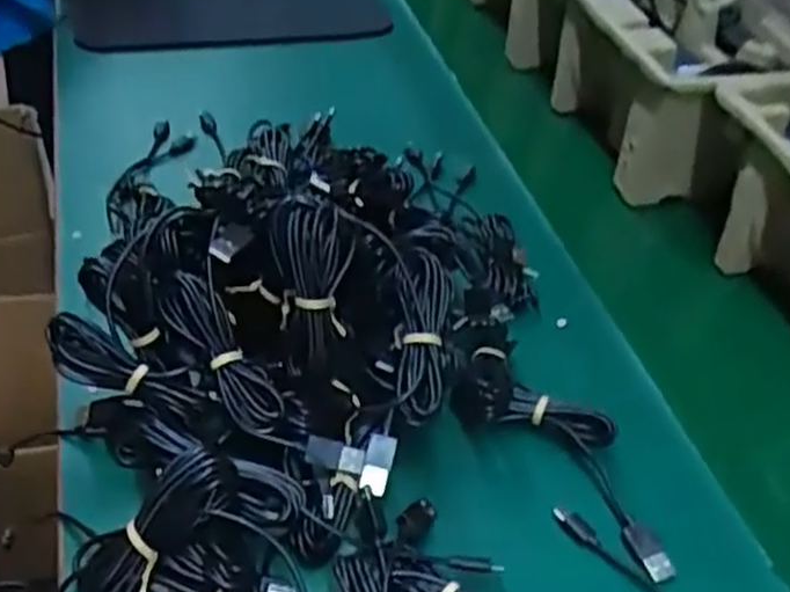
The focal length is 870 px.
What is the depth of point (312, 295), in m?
0.43
